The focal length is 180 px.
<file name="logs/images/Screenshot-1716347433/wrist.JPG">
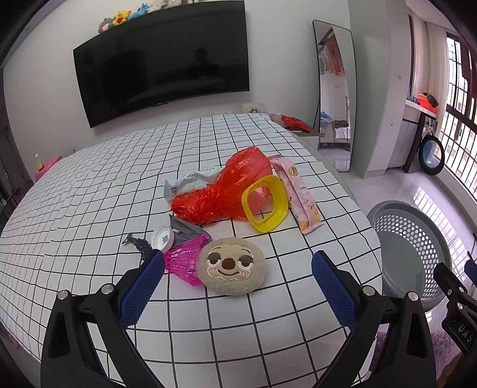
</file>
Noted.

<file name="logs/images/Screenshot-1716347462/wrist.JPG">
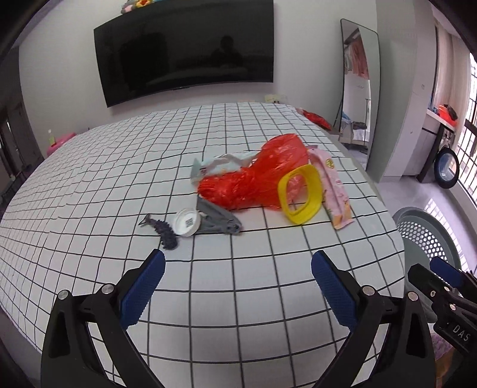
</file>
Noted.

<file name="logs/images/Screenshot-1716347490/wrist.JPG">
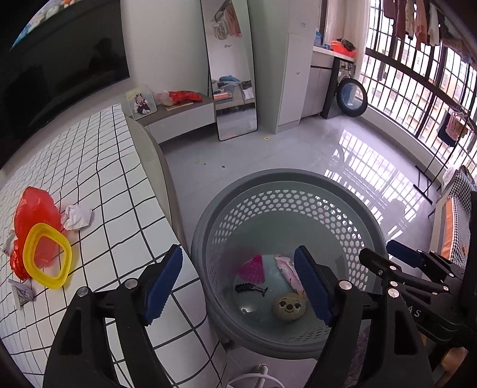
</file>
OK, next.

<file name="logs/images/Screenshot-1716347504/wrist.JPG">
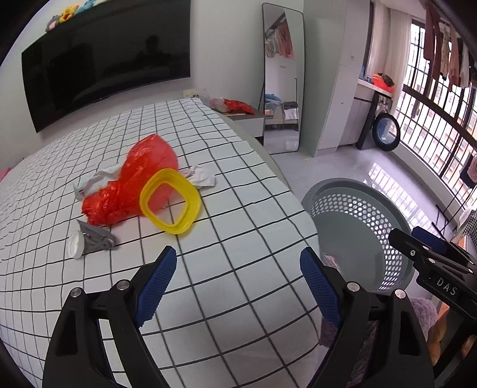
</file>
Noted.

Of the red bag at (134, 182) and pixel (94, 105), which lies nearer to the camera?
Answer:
The red bag at (134, 182).
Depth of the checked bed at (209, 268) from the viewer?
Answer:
~7.2 in.
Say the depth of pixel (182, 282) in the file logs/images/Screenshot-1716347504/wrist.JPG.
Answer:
~6.7 in.
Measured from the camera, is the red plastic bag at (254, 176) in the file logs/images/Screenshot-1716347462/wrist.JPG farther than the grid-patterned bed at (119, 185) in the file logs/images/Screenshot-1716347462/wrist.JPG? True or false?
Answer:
False.
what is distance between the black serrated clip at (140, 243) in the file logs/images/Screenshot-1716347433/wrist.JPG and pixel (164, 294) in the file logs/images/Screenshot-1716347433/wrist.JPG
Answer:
~3.3 in.
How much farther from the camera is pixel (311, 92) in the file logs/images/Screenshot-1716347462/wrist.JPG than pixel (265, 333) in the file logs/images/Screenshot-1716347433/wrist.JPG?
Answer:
43.5 in.
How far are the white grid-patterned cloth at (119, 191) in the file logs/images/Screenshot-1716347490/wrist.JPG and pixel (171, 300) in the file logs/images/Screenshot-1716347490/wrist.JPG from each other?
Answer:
~6.5 in.
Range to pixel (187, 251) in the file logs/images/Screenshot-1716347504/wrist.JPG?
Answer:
~7.7 in.
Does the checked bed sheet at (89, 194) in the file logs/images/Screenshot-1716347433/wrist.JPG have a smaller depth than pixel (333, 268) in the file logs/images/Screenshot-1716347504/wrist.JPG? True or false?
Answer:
False.
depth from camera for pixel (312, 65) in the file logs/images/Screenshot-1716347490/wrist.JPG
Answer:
~52.1 in.
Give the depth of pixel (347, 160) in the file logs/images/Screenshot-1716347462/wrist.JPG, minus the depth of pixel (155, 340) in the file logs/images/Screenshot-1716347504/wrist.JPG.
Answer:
8.5 in.
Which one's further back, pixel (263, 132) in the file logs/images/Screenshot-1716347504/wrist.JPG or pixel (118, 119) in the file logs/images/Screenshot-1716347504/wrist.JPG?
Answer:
Pixel (263, 132) in the file logs/images/Screenshot-1716347504/wrist.JPG.
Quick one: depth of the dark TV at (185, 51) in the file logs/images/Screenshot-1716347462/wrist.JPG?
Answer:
~37.4 in.
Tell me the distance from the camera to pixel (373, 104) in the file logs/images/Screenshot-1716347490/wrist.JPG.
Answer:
~77.1 in.
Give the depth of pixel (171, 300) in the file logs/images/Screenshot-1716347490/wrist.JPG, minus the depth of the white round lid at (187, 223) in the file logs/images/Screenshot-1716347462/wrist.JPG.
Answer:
-3.7 in.
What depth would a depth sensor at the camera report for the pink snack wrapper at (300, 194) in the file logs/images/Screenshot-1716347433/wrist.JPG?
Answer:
~9.9 in.
